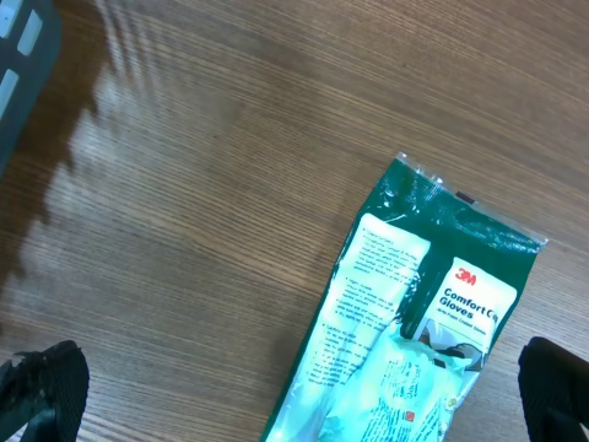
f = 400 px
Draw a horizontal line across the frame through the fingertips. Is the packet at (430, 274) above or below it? Above.
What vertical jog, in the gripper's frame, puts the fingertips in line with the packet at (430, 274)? 0.080 metres down.
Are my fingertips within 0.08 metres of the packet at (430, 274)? No.
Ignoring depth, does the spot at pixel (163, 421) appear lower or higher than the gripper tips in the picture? Lower.
